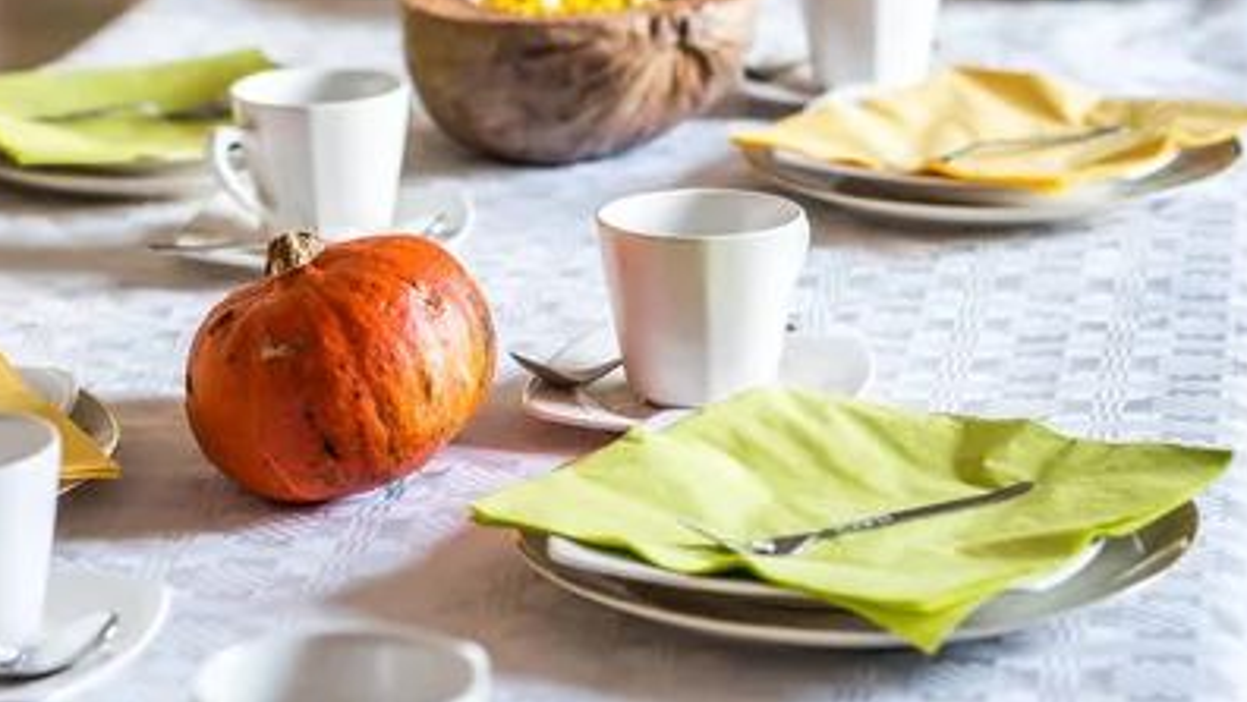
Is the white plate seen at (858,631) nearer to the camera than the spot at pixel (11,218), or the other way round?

white plate seen at (858,631)

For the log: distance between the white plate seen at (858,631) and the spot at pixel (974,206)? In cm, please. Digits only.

51

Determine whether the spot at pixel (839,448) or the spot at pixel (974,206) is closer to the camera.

spot at pixel (839,448)

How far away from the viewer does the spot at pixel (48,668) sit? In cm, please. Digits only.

134

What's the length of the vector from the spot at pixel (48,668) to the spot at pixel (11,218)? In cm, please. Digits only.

59

